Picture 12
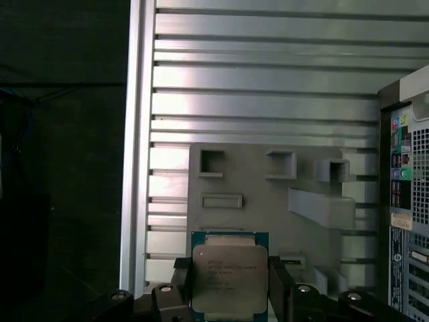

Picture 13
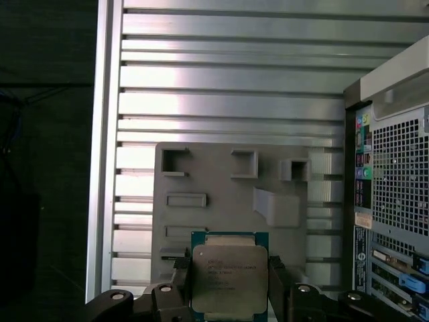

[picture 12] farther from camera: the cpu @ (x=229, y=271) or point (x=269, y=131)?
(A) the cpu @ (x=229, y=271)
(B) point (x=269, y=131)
B
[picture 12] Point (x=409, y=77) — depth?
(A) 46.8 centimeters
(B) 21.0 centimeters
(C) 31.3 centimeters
C
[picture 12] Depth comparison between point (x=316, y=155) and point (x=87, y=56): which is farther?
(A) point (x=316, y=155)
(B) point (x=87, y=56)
B
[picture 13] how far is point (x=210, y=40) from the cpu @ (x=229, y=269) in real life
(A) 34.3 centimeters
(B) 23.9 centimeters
A
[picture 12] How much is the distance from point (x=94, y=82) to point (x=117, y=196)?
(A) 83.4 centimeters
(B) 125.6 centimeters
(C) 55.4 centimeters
C
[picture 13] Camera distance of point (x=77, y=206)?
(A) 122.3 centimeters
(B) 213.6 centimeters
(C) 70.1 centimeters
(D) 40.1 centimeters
A
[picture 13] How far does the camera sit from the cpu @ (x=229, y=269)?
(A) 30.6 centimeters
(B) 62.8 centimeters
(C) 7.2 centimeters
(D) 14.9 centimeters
D
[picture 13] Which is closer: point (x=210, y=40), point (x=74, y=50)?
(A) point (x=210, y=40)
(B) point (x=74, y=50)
A
